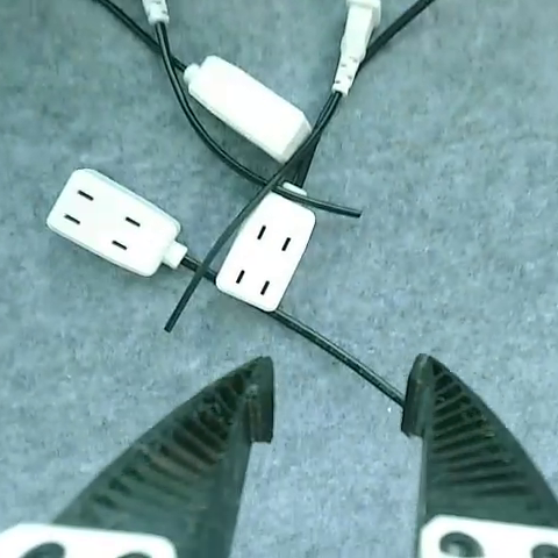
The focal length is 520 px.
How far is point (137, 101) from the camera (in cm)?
24.6
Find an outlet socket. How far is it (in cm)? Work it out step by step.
Pixel: (264, 249)
Edge pixels: (243, 300), (290, 201)
Apparent size = √((290 - 243)² + (300 - 201)²) = 110 px
Real size ≈ 5.0 cm
Depth = focal length · real size / apparent size = 520 · 5.0 / 110 = 23.6 cm
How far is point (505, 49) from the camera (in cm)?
24.7
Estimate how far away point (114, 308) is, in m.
0.256
